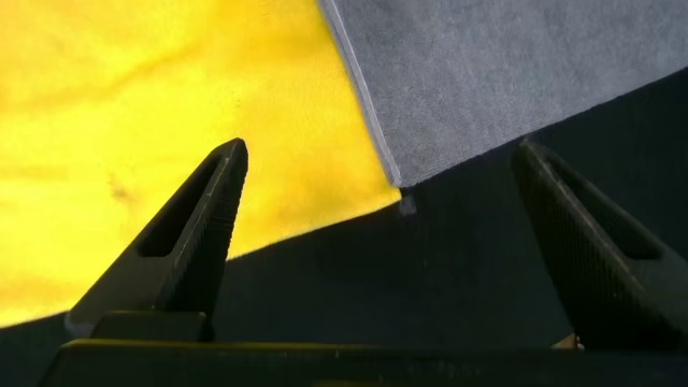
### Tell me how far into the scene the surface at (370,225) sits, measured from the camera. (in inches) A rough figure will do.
10 in

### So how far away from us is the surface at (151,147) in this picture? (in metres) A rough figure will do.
0.21 m

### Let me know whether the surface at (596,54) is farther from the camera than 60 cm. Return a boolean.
false

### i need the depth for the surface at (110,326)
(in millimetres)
65 mm

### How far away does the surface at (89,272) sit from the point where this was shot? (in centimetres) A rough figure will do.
21 cm

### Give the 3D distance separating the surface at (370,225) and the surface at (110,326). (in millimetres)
205 mm

